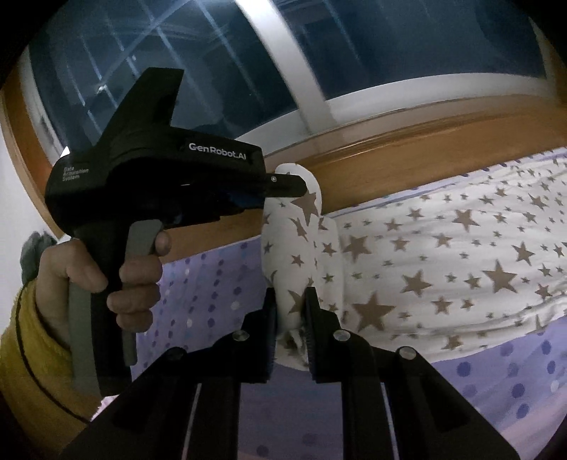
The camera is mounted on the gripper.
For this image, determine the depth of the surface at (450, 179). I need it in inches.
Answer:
8.2 inches
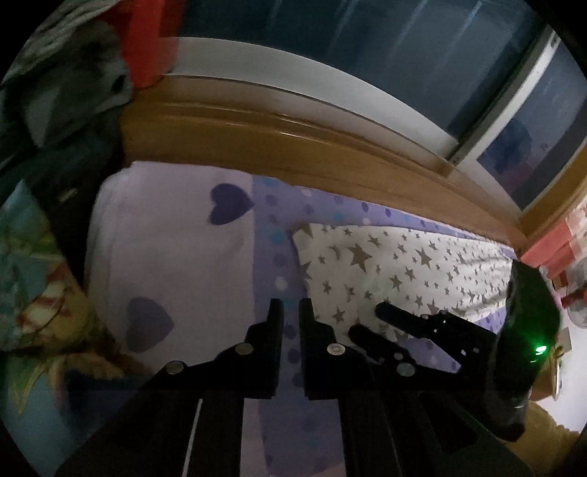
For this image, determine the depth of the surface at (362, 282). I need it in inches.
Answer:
7.8 inches
